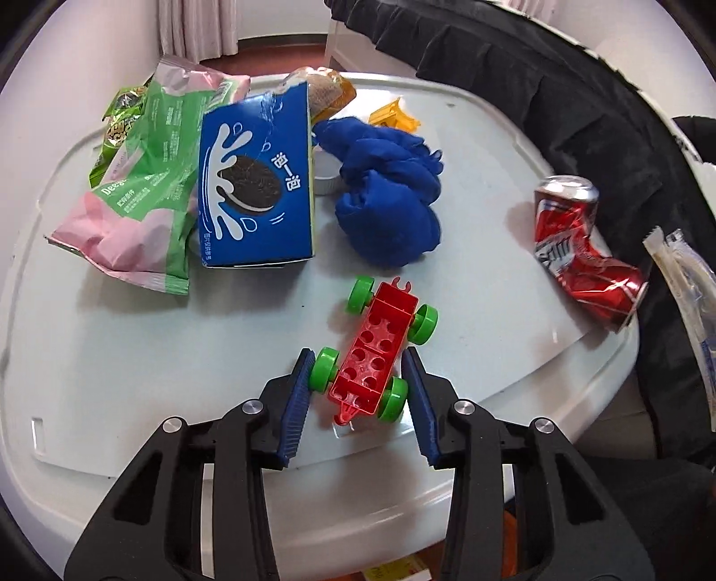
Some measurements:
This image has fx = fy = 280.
In this photo, of pixel 500,124 and pixel 293,354, the one closer to the camera is pixel 293,354.
The segment joining pixel 293,354 and pixel 438,252 has a length of 10.7 centimetres.
Seen from the camera, pixel 438,252 lies at a depth of 16.9 centimetres.
Judging by eye, pixel 261,313 is 13.1 centimetres from the camera.
